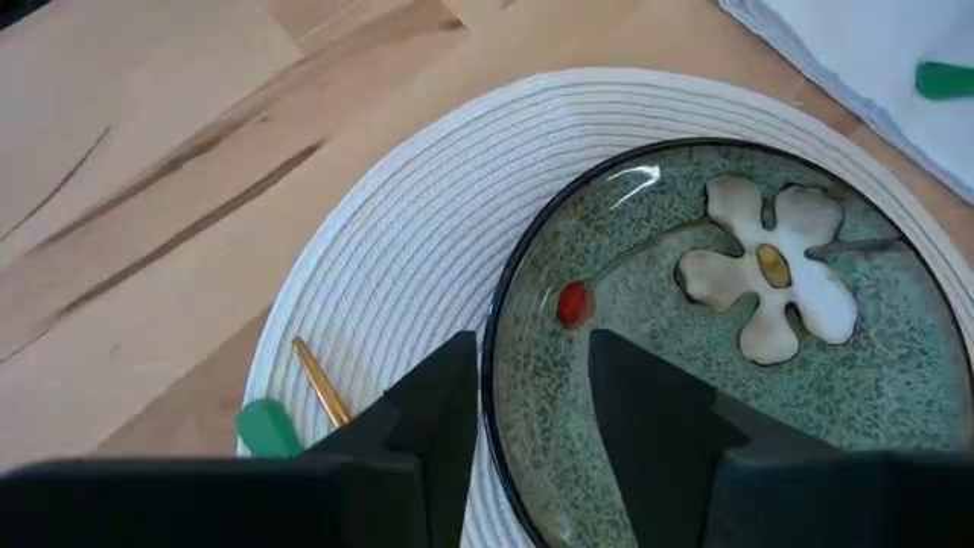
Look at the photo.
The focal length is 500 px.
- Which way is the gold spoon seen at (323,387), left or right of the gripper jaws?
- Left
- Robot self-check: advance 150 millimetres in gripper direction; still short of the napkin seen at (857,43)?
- Yes
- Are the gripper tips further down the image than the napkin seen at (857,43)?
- Yes
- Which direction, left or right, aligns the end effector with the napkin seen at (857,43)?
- Right
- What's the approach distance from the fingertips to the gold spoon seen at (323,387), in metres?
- About 0.086 metres
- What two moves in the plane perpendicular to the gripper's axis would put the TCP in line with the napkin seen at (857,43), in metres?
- Right 0.189 metres, then up 0.079 metres
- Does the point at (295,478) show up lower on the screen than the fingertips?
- Yes
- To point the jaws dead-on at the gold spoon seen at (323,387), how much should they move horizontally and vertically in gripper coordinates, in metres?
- Left 0.079 metres, then down 0.065 metres
